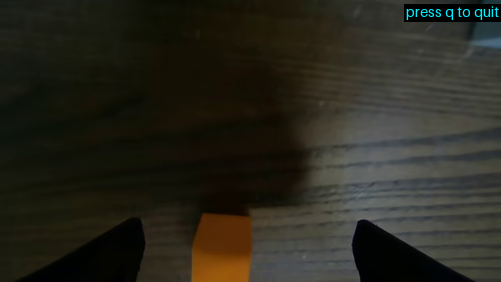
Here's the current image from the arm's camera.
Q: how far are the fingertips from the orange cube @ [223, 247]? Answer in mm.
17mm
